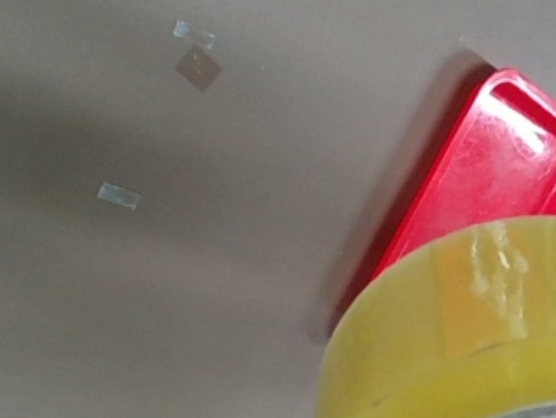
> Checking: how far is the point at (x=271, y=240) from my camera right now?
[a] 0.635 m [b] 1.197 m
a
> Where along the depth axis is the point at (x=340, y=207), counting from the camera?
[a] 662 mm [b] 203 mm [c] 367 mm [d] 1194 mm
a
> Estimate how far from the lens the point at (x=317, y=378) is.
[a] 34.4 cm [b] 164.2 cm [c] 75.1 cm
c
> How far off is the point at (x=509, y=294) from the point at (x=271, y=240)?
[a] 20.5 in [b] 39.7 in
a
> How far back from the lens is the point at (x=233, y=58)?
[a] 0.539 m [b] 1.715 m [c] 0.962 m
a
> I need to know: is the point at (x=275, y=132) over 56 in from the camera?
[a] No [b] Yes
a
